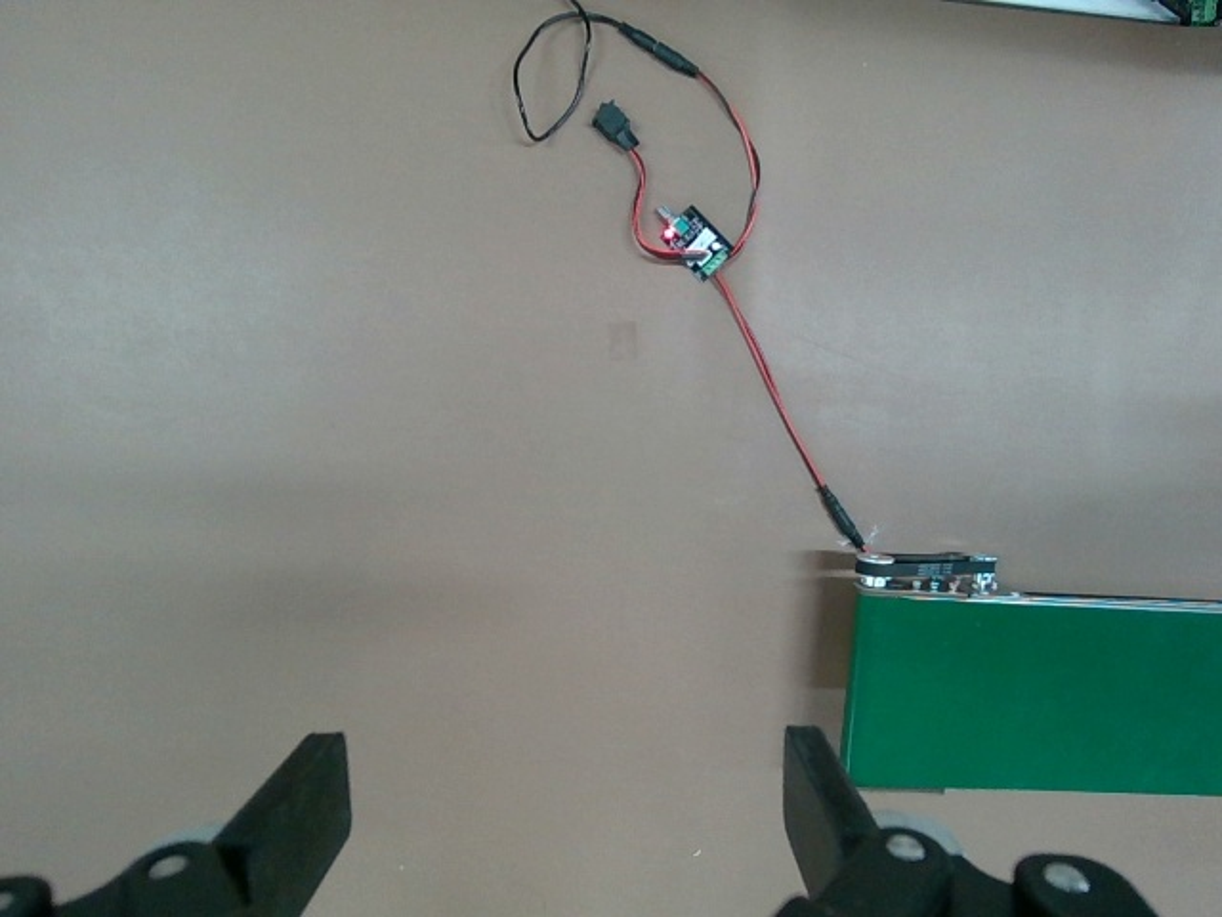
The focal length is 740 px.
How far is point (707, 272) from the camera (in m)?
0.575
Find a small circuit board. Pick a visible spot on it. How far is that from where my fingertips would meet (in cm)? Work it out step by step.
Where the fingertips would meet: pixel (570, 746), depth ~ 16.4 cm
Small circuit board: pixel (684, 234), depth ~ 56.9 cm
Forward = object depth - fingertip depth = 56.9 - 16.4 = 40.5 cm
Right of the fingertips ~ 6.2 cm
Down from the fingertips ~ -24.1 cm
Straight-line distance = sqrt(forward**2 + right**2 + down**2) = sqrt(40.5**2 + 6.2**2 + (-24.1)**2) = 47.5 cm
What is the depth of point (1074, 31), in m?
0.577
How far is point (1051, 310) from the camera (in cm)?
60.0
